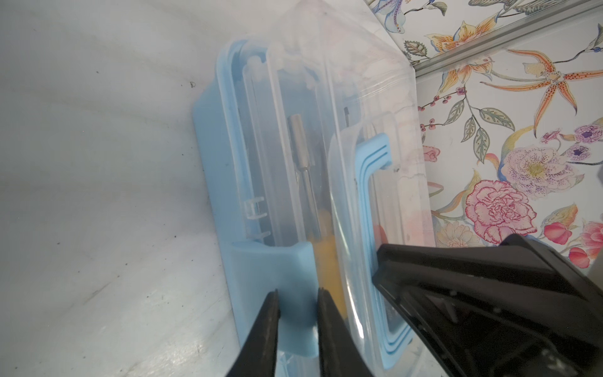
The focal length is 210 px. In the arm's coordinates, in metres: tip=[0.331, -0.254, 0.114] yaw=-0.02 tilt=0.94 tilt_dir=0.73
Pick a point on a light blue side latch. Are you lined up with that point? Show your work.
Light blue side latch: pixel (271, 258)
Going straight down, the gripper lands at: (296, 305)
Offset right in the picture ≈ -0.008 m
Offset up in the picture ≈ 0.020 m
Picture right, in the arm's axes = (cos(yaw), sin(yaw)) = (cos(-0.02), sin(-0.02)) = (1.000, -0.020)
Picture up, in the arm's axes = (-sin(yaw), cos(yaw)) = (0.020, 1.000)
Move = offset right * picture right + offset up * picture up = -0.008 * (1.000, -0.020) + 0.020 * (0.020, 1.000) = (-0.008, 0.020) m
New position = tip + move = (0.331, -0.254) + (-0.008, 0.020) = (0.323, -0.234) m
Length of the move = sqrt((-0.008)^2 + 0.020^2) = 0.022 m
Lined up (within 0.02 m)? 0.022 >= 0.02, so no
